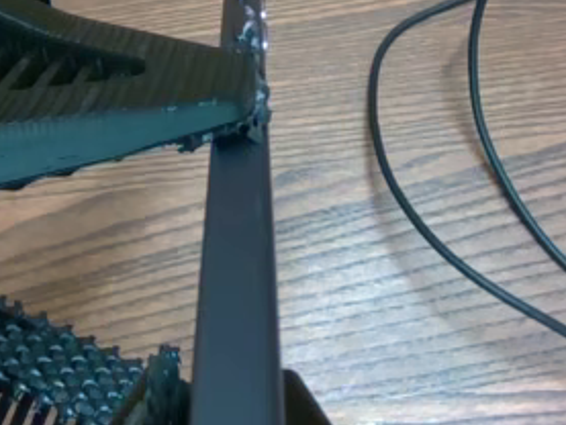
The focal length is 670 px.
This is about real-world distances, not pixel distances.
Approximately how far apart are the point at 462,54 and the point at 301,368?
0.649ft

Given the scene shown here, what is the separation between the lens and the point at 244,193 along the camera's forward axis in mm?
86

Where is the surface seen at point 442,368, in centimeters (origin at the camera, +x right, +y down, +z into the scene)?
(7.3, 7.2, 32.0)

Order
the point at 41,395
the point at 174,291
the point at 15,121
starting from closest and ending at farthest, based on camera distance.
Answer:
the point at 15,121, the point at 41,395, the point at 174,291

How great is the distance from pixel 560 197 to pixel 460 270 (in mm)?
76

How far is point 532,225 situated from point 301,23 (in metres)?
0.17

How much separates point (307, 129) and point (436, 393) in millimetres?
148

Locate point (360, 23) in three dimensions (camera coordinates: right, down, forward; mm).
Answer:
(45, -112, 389)

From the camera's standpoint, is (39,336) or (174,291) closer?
(39,336)

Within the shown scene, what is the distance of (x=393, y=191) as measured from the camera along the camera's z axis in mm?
329

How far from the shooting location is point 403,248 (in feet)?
1.12

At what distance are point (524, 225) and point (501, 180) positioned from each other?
0.082 ft

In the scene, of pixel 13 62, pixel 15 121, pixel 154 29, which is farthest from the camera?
pixel 154 29

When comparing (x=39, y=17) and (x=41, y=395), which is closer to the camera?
(x=39, y=17)

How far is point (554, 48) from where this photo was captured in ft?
1.25

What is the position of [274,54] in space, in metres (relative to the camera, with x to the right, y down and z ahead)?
(-0.005, -0.093, 0.383)

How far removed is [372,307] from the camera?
331mm

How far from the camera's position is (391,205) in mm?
349

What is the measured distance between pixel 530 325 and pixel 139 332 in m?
0.19

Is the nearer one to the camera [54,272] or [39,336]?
[39,336]

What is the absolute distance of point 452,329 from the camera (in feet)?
1.07

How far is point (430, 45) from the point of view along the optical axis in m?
0.38

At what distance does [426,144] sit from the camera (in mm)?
361
